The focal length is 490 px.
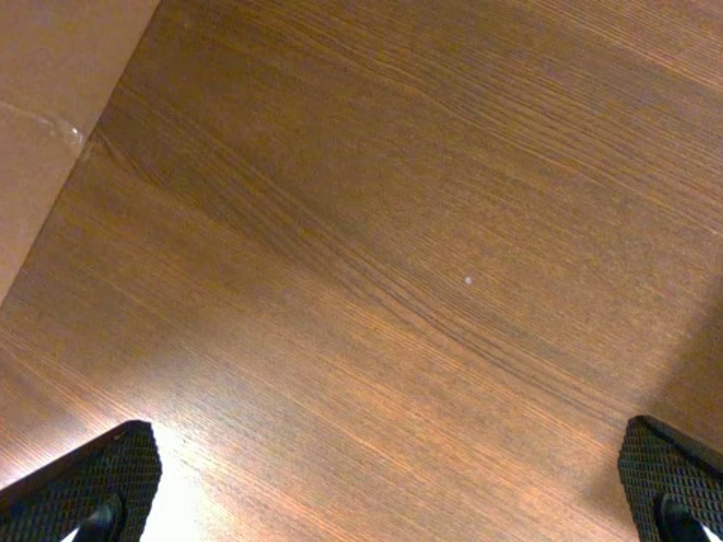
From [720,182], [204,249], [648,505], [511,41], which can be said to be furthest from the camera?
[204,249]

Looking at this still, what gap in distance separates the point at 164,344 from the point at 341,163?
21.9 centimetres

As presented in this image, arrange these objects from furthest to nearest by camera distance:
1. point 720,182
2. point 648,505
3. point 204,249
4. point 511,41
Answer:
point 204,249, point 511,41, point 720,182, point 648,505

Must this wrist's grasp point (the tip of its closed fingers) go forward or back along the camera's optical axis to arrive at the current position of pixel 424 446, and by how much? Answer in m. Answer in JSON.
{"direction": "forward", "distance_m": 0.289}

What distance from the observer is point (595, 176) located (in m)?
0.37

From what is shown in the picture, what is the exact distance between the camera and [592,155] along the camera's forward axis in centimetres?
37.3

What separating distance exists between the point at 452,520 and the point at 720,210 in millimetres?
314

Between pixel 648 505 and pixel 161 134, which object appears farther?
pixel 161 134

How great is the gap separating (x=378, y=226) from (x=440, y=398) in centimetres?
14.7

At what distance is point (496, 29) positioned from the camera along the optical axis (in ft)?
1.30

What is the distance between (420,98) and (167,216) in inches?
9.58

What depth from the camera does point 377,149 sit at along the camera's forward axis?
16.13 inches

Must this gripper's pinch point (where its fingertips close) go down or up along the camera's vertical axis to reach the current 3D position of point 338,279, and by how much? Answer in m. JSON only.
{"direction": "up", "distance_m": 0.027}

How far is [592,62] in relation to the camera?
0.38m

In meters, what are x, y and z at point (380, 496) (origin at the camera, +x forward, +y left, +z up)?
(0.388, -0.015, -0.180)

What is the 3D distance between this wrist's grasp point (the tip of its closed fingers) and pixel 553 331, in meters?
0.31

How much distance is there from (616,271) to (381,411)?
8.42 inches

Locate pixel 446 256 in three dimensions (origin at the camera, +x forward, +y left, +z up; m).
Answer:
(0.391, -0.069, 0.011)

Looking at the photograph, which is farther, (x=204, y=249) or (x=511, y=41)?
(x=204, y=249)

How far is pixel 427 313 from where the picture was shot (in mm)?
391

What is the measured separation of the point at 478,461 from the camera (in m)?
0.37

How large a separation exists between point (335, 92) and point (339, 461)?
1.011ft

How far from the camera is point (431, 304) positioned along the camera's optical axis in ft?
1.28

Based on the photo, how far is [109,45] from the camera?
0.44m

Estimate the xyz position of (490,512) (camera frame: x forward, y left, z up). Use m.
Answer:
(0.370, -0.100, -0.187)

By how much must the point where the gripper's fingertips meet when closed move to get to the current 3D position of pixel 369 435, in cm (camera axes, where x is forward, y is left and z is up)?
(29.8, -0.2, -9.9)
